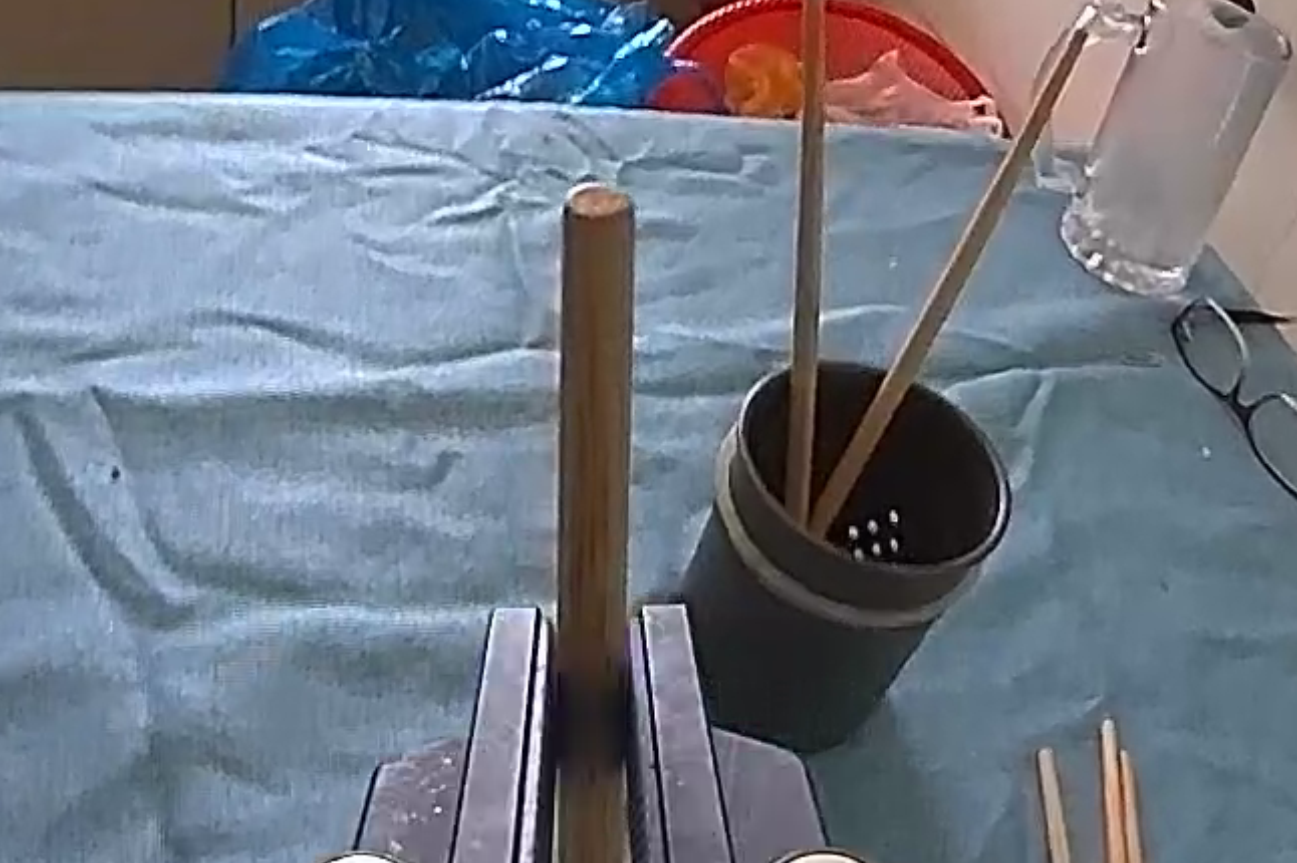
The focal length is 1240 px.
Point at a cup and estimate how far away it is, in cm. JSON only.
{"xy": [806, 631], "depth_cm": 32.5}
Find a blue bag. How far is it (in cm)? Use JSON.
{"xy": [438, 5], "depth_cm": 94.1}
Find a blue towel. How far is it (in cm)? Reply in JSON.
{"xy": [171, 486], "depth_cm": 40.5}
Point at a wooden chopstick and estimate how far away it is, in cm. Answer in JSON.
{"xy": [996, 195], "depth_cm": 34.8}
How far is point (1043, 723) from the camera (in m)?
0.391
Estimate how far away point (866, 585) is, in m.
0.309
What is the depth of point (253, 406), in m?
0.443
